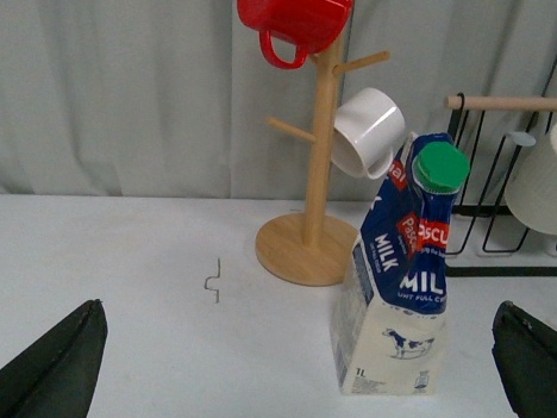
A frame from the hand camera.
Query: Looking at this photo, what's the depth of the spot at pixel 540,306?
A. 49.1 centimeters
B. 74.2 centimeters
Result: A.
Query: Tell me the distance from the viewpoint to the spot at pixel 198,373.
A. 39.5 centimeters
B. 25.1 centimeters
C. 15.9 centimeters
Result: A.
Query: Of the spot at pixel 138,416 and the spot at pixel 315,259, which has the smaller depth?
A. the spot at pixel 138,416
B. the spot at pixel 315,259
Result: A.
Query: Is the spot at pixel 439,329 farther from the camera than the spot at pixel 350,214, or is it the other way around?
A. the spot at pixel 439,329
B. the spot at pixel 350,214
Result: B.
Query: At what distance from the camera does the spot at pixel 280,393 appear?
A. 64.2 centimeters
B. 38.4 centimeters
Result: B.
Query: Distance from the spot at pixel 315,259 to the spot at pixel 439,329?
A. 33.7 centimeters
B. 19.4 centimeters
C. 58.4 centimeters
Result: B.
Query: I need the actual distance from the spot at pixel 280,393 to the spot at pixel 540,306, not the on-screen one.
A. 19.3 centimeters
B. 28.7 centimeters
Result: B.
